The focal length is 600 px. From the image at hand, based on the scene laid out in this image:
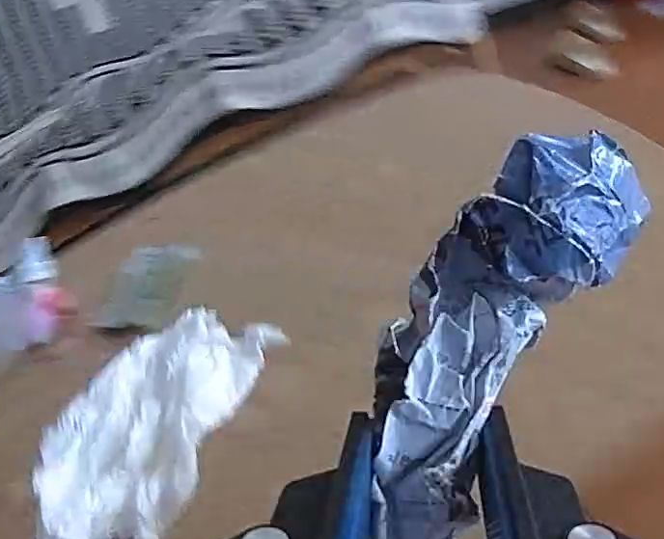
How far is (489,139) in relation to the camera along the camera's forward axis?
490mm

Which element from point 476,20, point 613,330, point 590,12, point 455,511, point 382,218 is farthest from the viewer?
point 590,12

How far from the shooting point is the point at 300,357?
14.32 inches

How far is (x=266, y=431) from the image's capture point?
1.072 ft

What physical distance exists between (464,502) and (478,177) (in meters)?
0.371

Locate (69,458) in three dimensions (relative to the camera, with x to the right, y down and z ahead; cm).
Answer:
(-7.4, 5.1, 14.7)

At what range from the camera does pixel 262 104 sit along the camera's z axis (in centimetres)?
125.0

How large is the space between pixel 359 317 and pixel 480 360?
26.1 centimetres

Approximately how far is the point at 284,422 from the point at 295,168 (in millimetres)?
322

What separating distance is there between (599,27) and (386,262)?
5.842ft

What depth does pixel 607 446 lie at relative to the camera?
0.234m

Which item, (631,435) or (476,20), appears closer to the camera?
(631,435)

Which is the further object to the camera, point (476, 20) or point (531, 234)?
point (476, 20)

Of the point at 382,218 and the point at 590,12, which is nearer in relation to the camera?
the point at 382,218

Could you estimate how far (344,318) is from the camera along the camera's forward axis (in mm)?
377

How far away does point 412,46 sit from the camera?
4.155 ft

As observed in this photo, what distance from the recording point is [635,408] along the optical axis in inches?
9.55

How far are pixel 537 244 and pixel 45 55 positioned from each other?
72.32 inches

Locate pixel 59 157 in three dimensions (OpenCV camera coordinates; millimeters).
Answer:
(-609, -245, 1198)

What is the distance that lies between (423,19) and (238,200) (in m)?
0.866

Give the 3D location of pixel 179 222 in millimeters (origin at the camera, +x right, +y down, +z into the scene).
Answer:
(-160, -49, 602)

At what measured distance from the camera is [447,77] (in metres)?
0.636

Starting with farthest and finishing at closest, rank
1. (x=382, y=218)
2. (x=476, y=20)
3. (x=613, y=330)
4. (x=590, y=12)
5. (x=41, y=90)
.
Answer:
(x=590, y=12), (x=41, y=90), (x=476, y=20), (x=382, y=218), (x=613, y=330)
